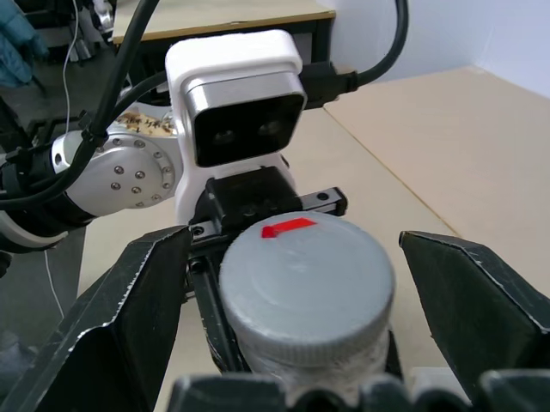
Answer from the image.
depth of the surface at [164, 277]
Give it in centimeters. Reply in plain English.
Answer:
The surface at [164, 277] appears at a camera distance of 7.7 centimeters.
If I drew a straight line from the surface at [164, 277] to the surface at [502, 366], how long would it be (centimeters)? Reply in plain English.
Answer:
Going straight from the surface at [164, 277] to the surface at [502, 366] covers 7.1 centimeters.
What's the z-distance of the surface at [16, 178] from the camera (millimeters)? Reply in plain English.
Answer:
The distance between the lens and the surface at [16, 178] is 200 millimeters.
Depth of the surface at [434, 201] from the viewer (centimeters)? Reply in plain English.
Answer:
The distance between the lens and the surface at [434, 201] is 39.6 centimeters.
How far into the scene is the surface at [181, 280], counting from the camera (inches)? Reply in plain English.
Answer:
Along the camera's viewing axis, the surface at [181, 280] is 3.4 inches out.
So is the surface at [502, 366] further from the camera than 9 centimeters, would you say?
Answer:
No
